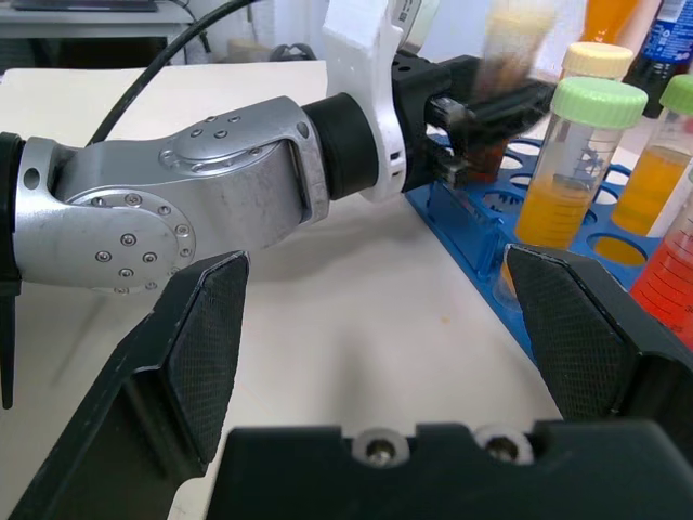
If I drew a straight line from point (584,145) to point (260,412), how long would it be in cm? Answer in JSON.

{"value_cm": 16.8}

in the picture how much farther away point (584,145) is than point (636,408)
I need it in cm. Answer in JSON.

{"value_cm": 10.5}

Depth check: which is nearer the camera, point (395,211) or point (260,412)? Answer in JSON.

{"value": "point (260,412)"}

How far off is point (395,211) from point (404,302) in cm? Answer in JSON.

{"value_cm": 9.5}

